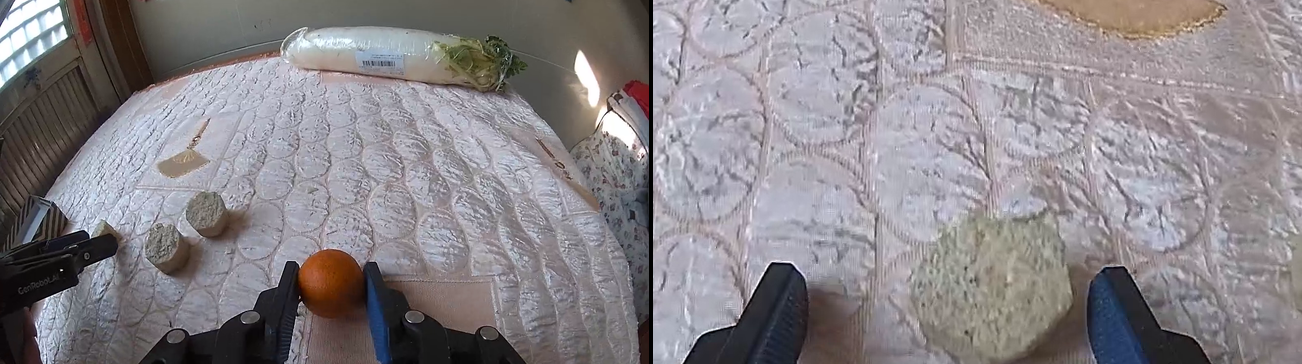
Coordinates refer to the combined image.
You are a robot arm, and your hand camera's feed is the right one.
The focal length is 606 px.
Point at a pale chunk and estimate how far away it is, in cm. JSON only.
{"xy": [990, 302], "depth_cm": 11.2}
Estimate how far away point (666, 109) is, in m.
0.148
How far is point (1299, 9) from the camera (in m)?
0.187
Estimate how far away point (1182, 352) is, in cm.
8.8
